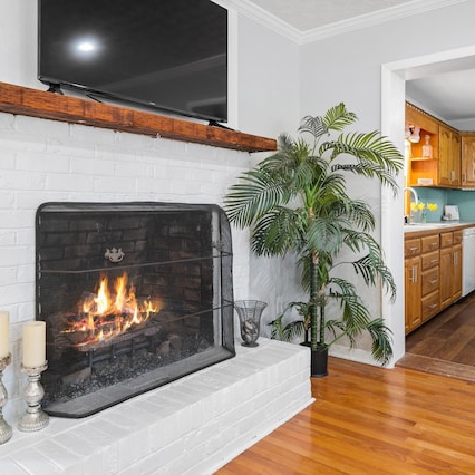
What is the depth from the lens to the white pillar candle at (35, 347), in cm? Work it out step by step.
Edges: (34, 321), (34, 368)
True size across the line of sight ≈ 17.3 cm
Size in the image = 368 - 321 = 47 px
Focal length ≈ 470 px
Distance from the camera = focal length × true size / size in the image = 470 × 17.3 / 47 = 173.0 cm
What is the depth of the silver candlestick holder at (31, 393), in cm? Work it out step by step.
Edges: (33, 367), (33, 431)
True size across the line of sight ≈ 23.3 cm
Size in the image = 431 - 367 = 64 px
Distance from the camera = focal length × true size / size in the image = 470 × 23.3 / 64 = 171.1 cm
